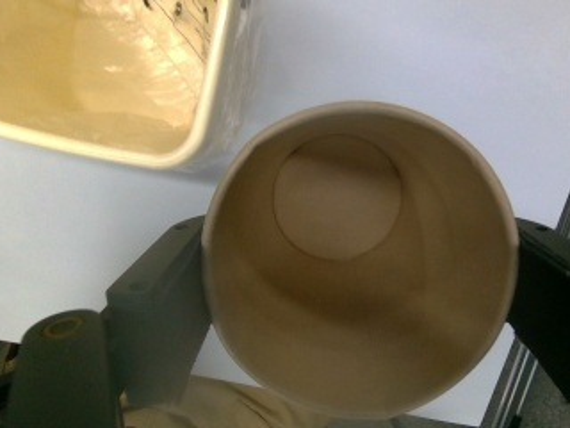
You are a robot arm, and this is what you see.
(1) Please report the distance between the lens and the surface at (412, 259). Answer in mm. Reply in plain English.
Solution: The surface at (412, 259) lies at roughly 148 mm from the camera.
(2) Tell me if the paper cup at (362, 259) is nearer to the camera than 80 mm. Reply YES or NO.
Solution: NO.
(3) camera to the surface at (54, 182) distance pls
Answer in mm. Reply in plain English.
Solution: Along the camera's viewing axis, the surface at (54, 182) is 383 mm out.
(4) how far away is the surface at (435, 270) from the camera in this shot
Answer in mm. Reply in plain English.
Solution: The camera is separated from the surface at (435, 270) by 125 mm.
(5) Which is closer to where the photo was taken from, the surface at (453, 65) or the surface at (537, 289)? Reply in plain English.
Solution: Depth-wise, of the surface at (453, 65) and the surface at (537, 289), the nearer is the surface at (537, 289).
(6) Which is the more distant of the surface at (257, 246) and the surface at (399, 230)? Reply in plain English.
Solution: Between the surface at (257, 246) and the surface at (399, 230), the object deeper in the scene is the surface at (399, 230).
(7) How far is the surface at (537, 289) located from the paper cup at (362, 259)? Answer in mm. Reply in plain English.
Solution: distance from the surface at (537, 289) to the paper cup at (362, 259) is roughly 99 mm
